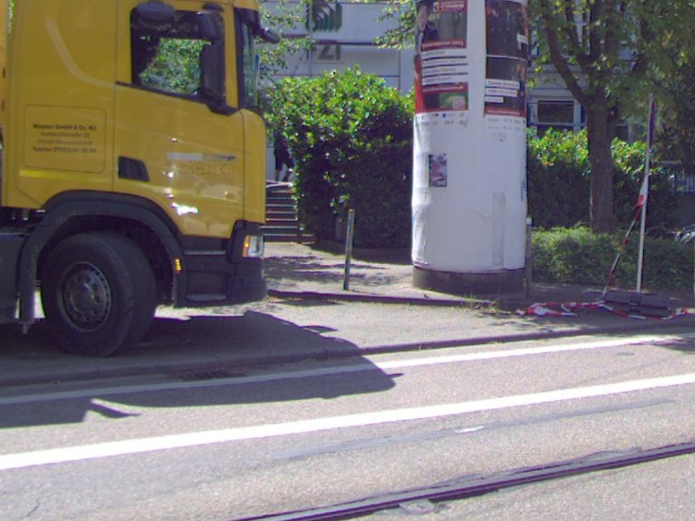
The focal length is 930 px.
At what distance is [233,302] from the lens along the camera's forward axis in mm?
10918

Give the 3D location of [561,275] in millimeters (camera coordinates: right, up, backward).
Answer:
(3109, -211, -13328)

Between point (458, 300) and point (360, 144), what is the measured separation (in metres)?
6.05

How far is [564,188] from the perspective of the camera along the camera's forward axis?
1875 cm

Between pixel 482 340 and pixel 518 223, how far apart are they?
3.88 m

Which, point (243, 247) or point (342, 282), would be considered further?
point (342, 282)

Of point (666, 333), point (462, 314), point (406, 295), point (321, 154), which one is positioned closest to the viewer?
point (666, 333)

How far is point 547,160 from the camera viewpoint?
18.7m

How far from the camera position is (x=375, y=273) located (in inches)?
525

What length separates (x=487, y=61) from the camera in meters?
11.7

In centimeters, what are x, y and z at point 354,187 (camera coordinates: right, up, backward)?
(14, 128, -1684)

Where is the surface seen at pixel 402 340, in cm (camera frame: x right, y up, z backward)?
(55, -73, -902)

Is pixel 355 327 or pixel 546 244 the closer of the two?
pixel 355 327

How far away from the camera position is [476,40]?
11634 mm

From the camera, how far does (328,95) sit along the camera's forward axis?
17.6 meters

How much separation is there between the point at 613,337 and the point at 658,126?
12600 millimetres

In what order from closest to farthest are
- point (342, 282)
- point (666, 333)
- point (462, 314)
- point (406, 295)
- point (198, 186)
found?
point (198, 186), point (666, 333), point (462, 314), point (406, 295), point (342, 282)

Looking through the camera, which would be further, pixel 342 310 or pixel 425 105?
pixel 425 105

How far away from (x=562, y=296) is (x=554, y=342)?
2.40 m

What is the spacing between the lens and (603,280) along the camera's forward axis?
1289cm

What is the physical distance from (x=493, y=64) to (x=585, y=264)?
3.46m

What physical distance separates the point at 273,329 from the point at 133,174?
1.94 m

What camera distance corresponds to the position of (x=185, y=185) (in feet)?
27.4
